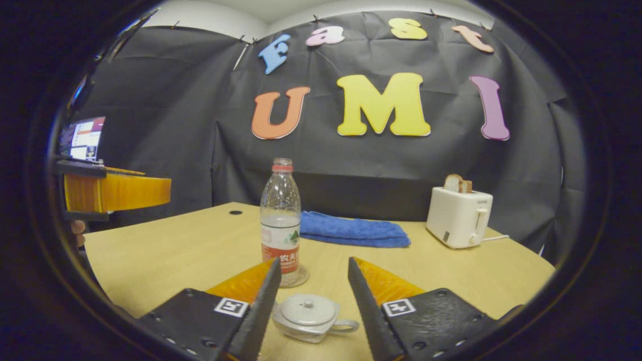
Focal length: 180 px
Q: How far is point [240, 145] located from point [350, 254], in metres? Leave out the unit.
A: 0.724
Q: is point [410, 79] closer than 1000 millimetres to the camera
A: yes
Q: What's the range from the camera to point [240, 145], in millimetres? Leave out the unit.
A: 795
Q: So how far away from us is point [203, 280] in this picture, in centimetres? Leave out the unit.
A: 21.8
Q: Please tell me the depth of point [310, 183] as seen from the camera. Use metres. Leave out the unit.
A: 0.687
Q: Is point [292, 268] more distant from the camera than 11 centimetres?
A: yes
